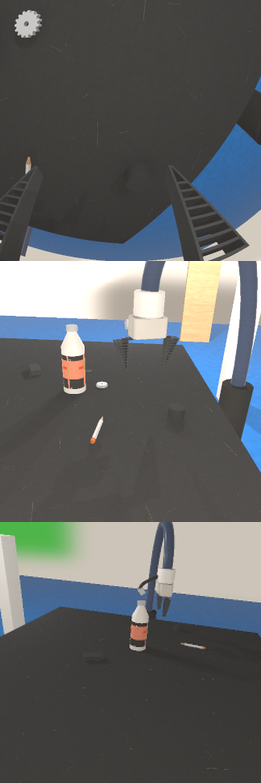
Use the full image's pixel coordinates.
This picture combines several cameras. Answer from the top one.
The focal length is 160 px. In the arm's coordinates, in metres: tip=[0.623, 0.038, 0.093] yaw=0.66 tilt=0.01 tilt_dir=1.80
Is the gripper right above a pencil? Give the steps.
Pencil: pixel (28, 164)
Spot straight below the gripper: (105, 116)
Offset right in the picture ≈ -0.135 m
Offset up in the picture ≈ -0.079 m
Picture right, in the arm's axes = (cos(yaw), sin(yaw)) = (cos(0.66), sin(0.66)) = (0.790, 0.613)
Picture up, in the arm's axes = (-sin(yaw), cos(yaw)) = (-0.613, 0.790)
Move = offset right · picture right + offset up · picture up = -0.135 · (0.790, 0.613) + (-0.079) · (-0.613, 0.790) = (-0.058, -0.145) m
Goal = tip + move = (0.623, 0.038) + (-0.058, -0.145) = (0.565, -0.107) m
Distance to move = √((-0.058)² + (-0.145)²) = 0.156 m
Lined up (within 0.02 m)? 0.156 ≥ 0.02, so no
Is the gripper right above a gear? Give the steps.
Gear: pixel (24, 24)
Spot straight below the gripper: (105, 116)
Offset right in the picture ≈ -0.086 m
Offset up in the picture ≈ 0.125 m
Picture right, in the arm's axes = (cos(yaw), sin(yaw)) = (cos(0.66), sin(0.66)) = (0.790, 0.613)
Picture up, in the arm's axes = (-sin(yaw), cos(yaw)) = (-0.613, 0.790)
Move = offset right · picture right + offset up · picture up = -0.086 · (0.790, 0.613) + 0.125 · (-0.613, 0.790) = (-0.145, 0.046) m
Goal = tip + move = (0.623, 0.038) + (-0.145, 0.046) = (0.478, 0.084) m
Distance to move = √((-0.145)² + 0.046²) = 0.152 m
Lined up (within 0.02 m)? 0.152 ≥ 0.02, so no
